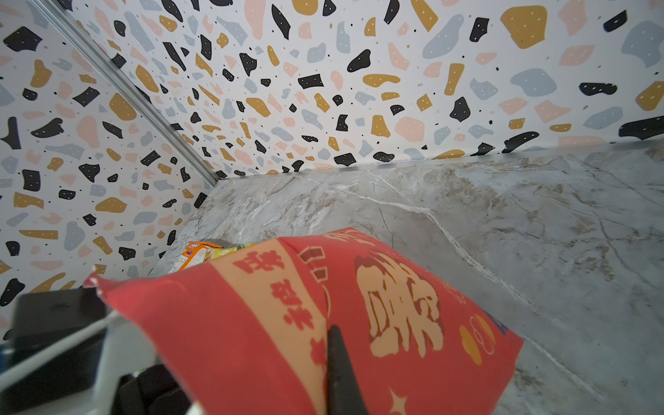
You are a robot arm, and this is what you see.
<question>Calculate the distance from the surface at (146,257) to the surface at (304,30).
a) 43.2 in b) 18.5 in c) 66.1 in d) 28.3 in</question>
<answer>d</answer>
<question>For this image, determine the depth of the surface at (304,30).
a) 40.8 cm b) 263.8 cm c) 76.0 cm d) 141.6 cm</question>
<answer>a</answer>
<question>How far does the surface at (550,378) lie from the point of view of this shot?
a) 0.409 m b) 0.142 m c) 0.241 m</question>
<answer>c</answer>
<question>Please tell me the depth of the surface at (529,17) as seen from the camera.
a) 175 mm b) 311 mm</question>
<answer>b</answer>
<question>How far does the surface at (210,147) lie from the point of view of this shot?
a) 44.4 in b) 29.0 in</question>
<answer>b</answer>
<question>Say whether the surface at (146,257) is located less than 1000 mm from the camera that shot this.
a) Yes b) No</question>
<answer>a</answer>
